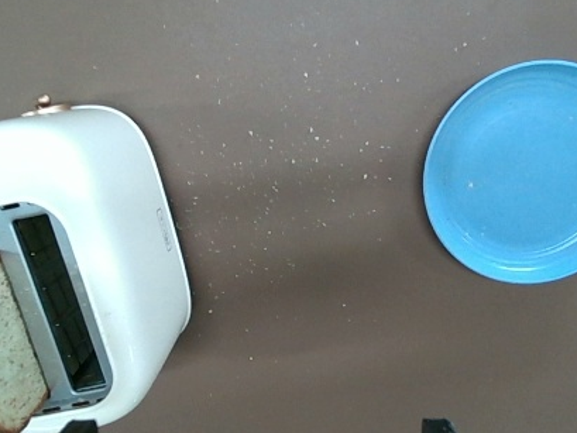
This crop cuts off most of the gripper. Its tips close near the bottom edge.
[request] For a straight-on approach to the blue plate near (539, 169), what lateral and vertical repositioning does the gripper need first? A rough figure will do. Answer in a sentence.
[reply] The move is 9 in right and 3 in up.
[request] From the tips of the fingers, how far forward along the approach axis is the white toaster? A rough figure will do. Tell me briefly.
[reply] 8 in more.
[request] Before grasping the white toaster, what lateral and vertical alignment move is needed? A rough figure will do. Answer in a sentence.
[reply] Move 4 in left and 2 in up to align with the white toaster.
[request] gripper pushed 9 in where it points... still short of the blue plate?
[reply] Yes.
